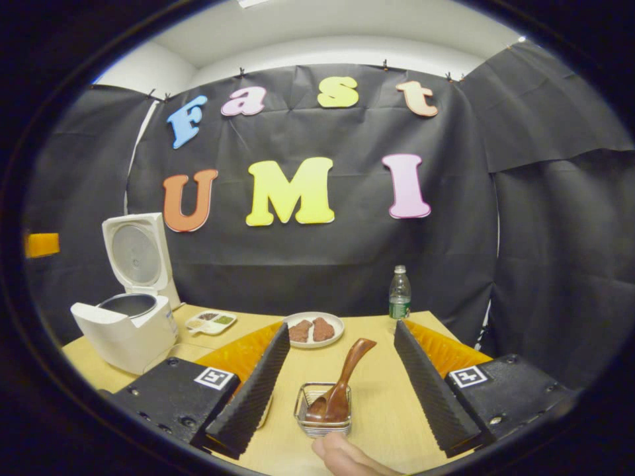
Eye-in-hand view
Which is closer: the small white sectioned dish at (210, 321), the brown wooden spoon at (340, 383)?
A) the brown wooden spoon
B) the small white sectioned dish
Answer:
A
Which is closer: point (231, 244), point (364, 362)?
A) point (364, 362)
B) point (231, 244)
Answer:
A
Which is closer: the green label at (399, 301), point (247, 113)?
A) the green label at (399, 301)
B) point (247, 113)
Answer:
A
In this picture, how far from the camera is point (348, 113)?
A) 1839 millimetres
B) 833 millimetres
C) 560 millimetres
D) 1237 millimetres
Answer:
B
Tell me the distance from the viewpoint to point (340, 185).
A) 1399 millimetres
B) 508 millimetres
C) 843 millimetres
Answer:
C
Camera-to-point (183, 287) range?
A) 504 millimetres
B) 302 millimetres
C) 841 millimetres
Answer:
C
